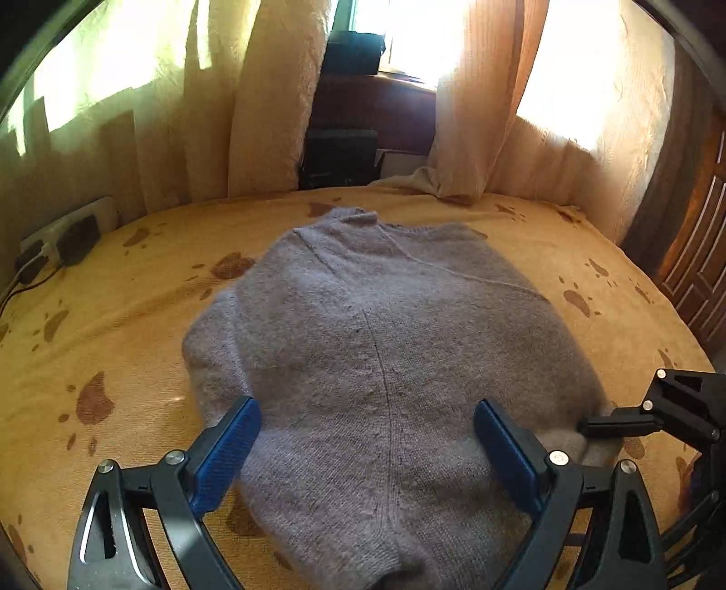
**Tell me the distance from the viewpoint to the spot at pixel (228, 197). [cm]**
Approx. 30.0 centimetres.

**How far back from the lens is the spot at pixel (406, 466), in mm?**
Approx. 92 millimetres.

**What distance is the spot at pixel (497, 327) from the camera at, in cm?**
Approx. 14.7 centimetres.

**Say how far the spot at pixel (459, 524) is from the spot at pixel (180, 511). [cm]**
Approx. 8.9 centimetres.

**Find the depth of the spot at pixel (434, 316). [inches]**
Approx. 5.9 inches.

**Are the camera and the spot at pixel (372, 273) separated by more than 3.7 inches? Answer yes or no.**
Yes.

